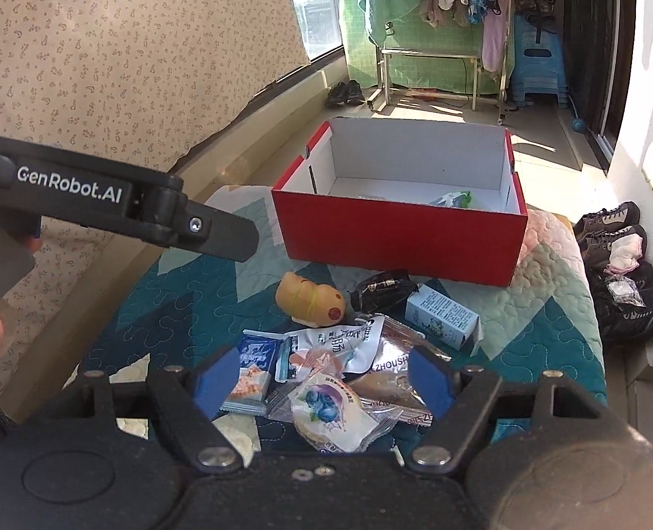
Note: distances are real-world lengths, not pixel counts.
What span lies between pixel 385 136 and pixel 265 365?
373 millimetres

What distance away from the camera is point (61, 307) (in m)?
0.712

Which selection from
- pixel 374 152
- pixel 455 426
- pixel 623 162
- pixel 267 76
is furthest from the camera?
pixel 267 76

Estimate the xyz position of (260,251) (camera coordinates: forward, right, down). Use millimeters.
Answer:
(496, -91, -18)

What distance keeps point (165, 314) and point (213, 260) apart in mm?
106

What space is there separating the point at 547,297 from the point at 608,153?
1.378 m

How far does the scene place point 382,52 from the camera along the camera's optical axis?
175.3 centimetres

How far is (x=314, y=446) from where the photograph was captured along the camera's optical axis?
0.959 ft

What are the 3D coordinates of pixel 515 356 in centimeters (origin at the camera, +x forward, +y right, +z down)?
(32.4, 19.0, 9.2)

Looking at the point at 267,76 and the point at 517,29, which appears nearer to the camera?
the point at 267,76

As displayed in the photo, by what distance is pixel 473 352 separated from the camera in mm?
328

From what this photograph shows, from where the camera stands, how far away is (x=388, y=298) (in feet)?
1.209

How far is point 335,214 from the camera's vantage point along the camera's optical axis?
15.41 inches

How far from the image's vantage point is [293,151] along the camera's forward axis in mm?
1585

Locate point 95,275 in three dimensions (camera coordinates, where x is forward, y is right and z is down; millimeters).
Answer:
(813, -602, 26)

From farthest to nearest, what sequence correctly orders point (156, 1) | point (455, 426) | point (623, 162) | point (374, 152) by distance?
point (623, 162) → point (156, 1) → point (374, 152) → point (455, 426)

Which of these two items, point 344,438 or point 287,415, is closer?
point 344,438

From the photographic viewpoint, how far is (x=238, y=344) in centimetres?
38.2

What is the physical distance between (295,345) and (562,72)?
216.0 cm

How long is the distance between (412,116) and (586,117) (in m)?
0.935

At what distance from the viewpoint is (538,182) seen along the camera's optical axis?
3.923 ft

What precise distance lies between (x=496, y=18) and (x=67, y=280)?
1970 mm

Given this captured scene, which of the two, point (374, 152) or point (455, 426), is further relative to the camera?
point (374, 152)
